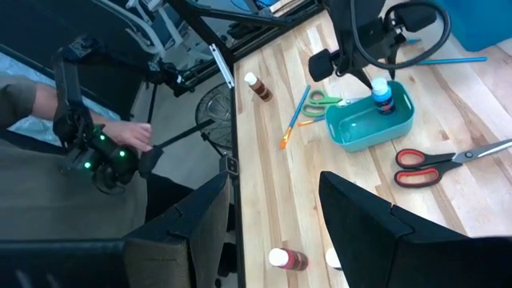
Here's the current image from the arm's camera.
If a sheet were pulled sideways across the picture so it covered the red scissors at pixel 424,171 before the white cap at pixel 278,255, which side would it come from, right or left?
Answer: Right.
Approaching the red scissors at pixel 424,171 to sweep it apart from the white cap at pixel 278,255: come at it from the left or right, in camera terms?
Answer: Left.
